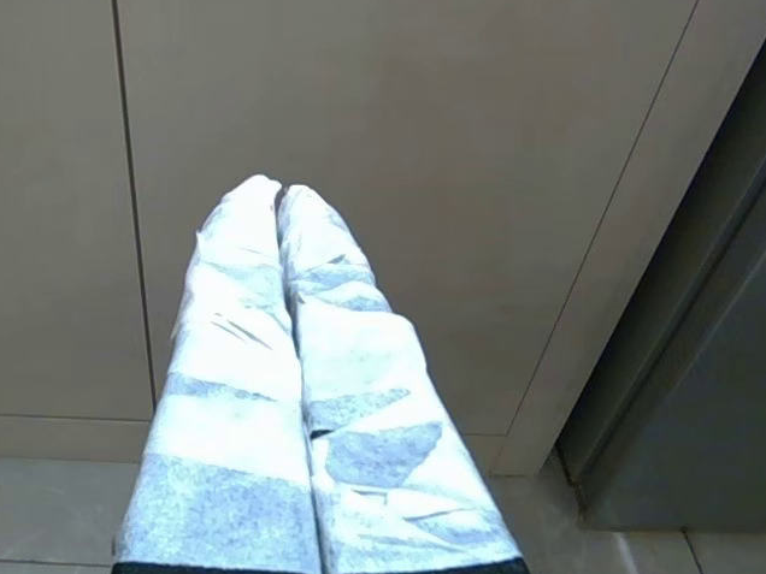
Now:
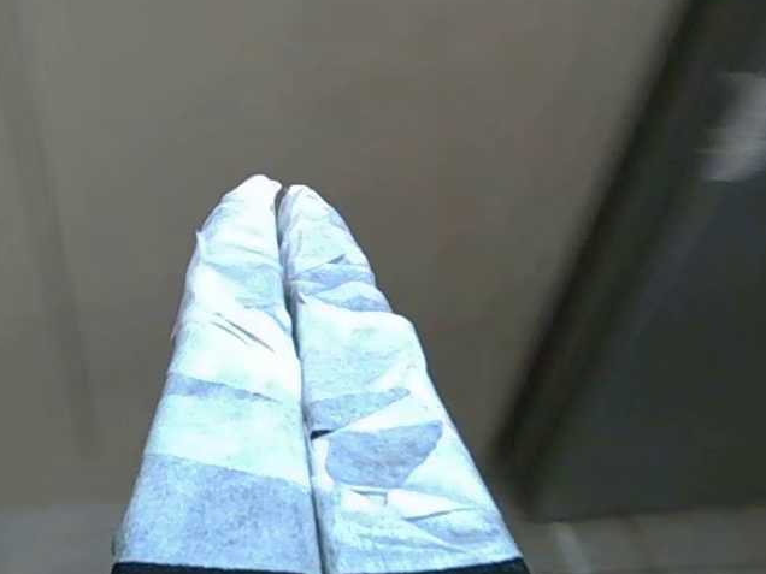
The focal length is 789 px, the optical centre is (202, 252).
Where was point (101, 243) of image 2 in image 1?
[180, 213]
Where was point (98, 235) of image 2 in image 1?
[177, 205]
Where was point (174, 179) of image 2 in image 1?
[255, 155]
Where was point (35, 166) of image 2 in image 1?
[124, 134]
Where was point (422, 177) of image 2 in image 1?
[500, 167]
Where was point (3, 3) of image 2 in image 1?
out of view
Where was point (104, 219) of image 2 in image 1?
[184, 190]
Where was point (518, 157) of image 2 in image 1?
[599, 152]
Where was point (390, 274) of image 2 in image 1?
[461, 263]
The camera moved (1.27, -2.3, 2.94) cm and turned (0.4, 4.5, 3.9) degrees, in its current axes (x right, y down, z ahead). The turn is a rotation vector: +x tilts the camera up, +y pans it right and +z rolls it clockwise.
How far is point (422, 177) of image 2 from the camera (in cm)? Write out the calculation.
Same point in image 1: (500, 167)
Lens distortion: small
Corrected for the turn = (500, 167) rotated by (-0.4, -4.5, -3.9) degrees = (425, 157)
Shift in y = 157 - 177 = -20 px
Pixels from centre = 157 - 252 = -95 px
Depth = (focal length * move down - pixels from centre * move ahead) / shift = (789 * (-2.3) - (-95) * 2.94) / (-20) = (-1814.7 - (-279.3)) / (-20) = -1535.4 / (-20) = 76.8 cm
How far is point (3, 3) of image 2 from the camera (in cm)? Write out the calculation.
Same point in image 1: out of view, so can't triangulate
Depth ~ 66.2 cm
